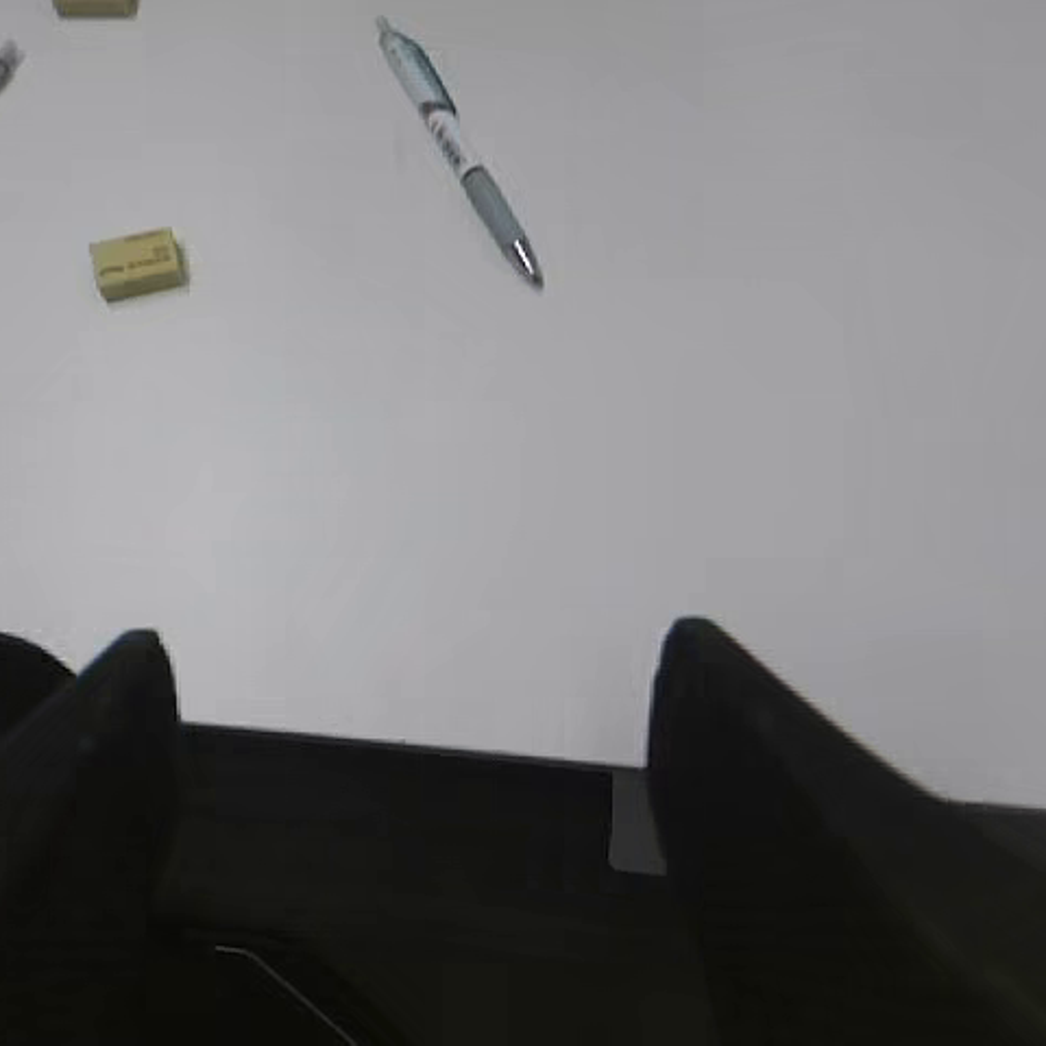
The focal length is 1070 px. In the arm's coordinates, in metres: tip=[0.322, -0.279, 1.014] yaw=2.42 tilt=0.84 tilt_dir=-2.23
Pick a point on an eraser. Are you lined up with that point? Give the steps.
Eraser: at (142, 262)
Spot straight below the gripper: (475, 916)
Error right in the picture ~ -0.114 m
Error up in the picture ~ 0.216 m
Picture right, in the arm's axes = (cos(yaw), sin(yaw)) = (cos(2.42), sin(2.42)) = (-0.751, 0.661)
Picture up, in the arm's axes = (-sin(yaw), cos(yaw)) = (-0.661, -0.751)
Move = error right * picture right + error up * picture up = -0.114 * (-0.751, 0.661) + 0.216 * (-0.661, -0.751) = (-0.057, -0.238) m
New position = tip + move = (0.322, -0.279) + (-0.057, -0.238) = (0.265, -0.517) m
Distance to move = sqrt((-0.057)**2 + (-0.238)**2) = 0.245 m
Lined up (within 0.02 m)? 0.245 >= 0.02, so no
